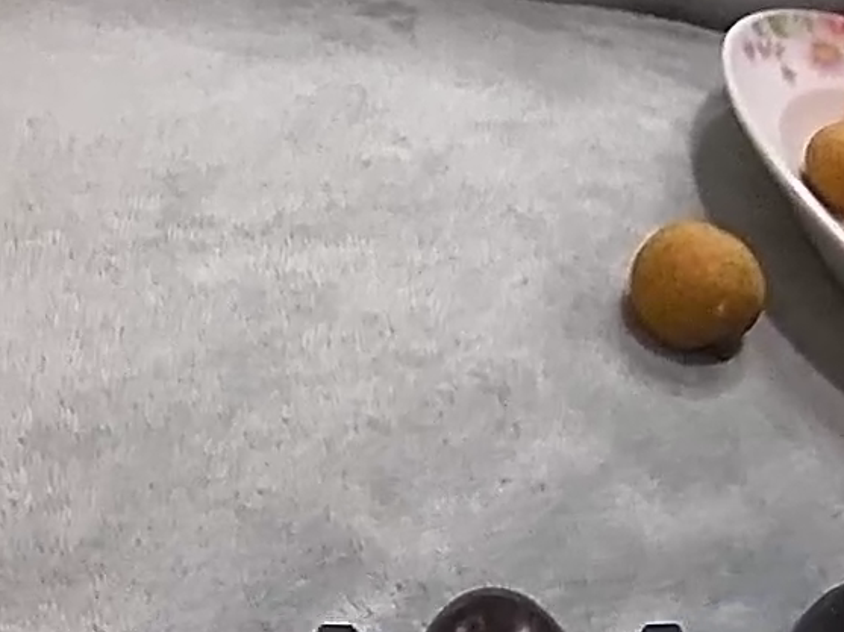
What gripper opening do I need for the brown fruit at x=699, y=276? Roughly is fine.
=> 28 millimetres
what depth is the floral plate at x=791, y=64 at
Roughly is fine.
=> 261 millimetres
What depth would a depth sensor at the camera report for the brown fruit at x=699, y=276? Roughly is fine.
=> 182 millimetres
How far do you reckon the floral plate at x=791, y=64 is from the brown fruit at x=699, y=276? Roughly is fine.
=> 122 millimetres
